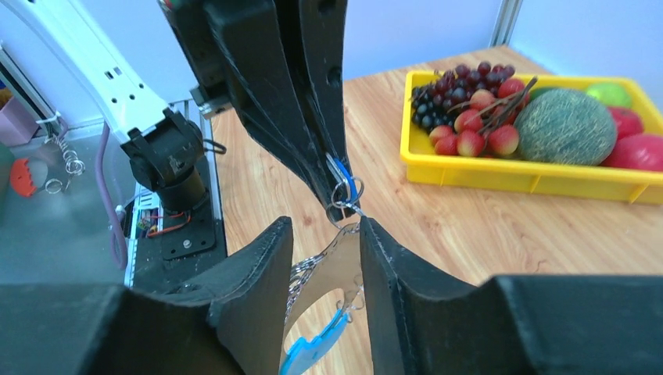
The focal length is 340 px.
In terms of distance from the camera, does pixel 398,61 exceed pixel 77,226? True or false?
true

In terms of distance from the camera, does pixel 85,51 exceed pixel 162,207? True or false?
false

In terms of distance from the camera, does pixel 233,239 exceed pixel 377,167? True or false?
false

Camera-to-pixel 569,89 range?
441 mm

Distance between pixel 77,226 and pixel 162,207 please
126 mm

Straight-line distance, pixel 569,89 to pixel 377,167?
279 mm

